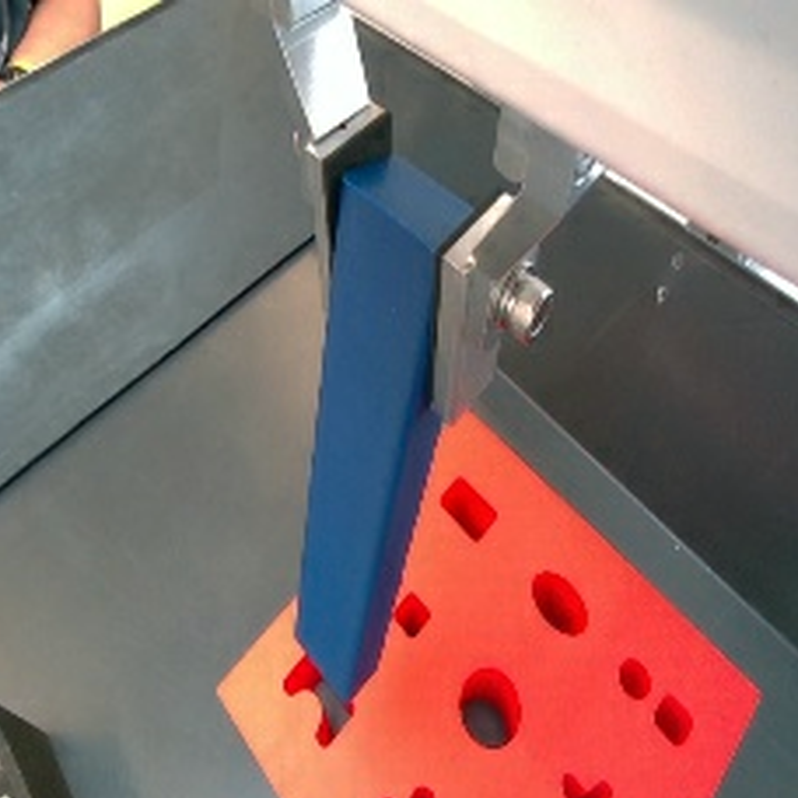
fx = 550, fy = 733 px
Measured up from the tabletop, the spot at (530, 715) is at 49 millimetres.
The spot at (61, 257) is 72 millimetres above the tabletop.
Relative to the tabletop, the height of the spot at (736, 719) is 49 millimetres.
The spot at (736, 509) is 41 millimetres above the tabletop.
